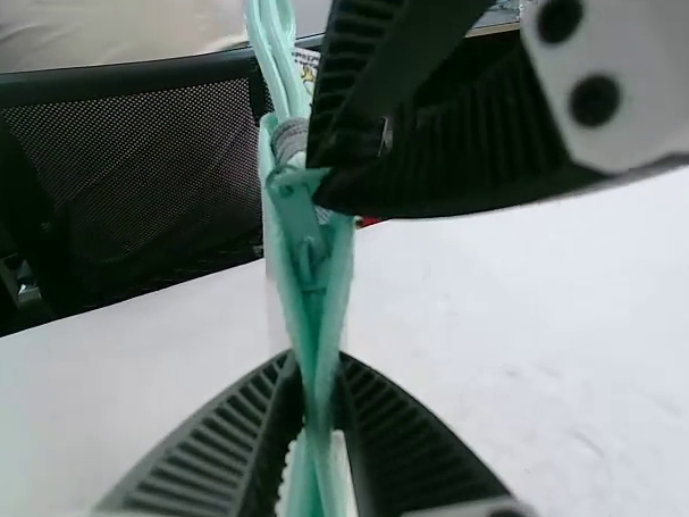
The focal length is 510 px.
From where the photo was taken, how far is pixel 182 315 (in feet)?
1.310

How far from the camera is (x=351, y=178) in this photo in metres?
0.124

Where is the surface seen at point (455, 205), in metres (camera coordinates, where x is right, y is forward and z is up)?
(0.021, 0.096, 0.010)

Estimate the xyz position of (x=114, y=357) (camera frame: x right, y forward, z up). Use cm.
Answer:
(-16.7, 37.3, -7.2)

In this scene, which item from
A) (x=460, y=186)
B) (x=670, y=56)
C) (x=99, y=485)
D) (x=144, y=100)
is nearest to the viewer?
(x=670, y=56)

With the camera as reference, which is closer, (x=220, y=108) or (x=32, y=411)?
(x=32, y=411)

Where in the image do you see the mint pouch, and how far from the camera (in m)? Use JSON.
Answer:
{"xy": [308, 253], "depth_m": 0.135}

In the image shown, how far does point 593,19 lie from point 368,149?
0.212ft

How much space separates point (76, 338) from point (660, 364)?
0.417 m

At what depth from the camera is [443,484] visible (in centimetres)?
8.9

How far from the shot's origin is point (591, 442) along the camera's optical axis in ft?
0.964

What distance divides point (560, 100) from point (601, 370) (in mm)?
309

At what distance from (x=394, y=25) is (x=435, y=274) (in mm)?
334

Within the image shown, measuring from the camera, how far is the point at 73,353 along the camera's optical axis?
15.01 inches

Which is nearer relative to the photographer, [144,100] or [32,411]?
[32,411]

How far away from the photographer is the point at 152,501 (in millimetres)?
84

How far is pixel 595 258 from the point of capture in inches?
16.76

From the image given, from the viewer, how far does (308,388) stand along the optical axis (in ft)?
0.431
